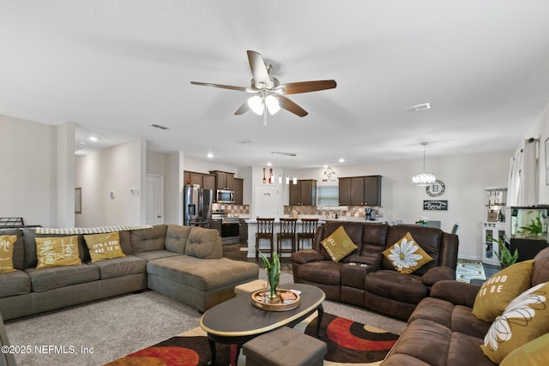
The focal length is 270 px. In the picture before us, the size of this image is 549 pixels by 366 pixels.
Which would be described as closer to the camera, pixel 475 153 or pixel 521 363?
pixel 521 363

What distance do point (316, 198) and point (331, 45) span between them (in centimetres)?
803

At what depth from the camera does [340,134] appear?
529cm

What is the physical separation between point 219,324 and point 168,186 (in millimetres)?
6364

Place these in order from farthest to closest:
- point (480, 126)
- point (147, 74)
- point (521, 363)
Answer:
point (480, 126) → point (147, 74) → point (521, 363)

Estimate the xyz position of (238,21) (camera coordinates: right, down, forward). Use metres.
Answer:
(-0.27, -1.22, 2.07)

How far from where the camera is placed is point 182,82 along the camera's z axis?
3.14 metres

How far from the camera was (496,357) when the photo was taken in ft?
4.86

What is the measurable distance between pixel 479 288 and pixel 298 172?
8.45 m

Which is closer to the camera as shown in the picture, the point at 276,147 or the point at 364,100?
the point at 364,100

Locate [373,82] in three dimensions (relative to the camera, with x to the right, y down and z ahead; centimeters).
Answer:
(111, -112, 307)

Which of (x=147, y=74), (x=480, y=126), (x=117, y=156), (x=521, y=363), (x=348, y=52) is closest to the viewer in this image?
(x=521, y=363)

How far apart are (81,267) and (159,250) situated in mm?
1295

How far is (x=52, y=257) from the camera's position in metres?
3.47

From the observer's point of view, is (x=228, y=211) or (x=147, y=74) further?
(x=228, y=211)

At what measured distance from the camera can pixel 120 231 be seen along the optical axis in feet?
14.3

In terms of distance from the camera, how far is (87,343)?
258cm

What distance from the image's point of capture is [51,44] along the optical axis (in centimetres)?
243

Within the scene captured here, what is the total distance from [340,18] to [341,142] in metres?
4.14

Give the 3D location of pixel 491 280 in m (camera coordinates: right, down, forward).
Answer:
(1.69, 0.76, 2.14)

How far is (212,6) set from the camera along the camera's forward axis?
6.30 ft

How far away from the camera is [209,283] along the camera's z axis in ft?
10.5

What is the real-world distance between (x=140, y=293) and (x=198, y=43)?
3.46 meters
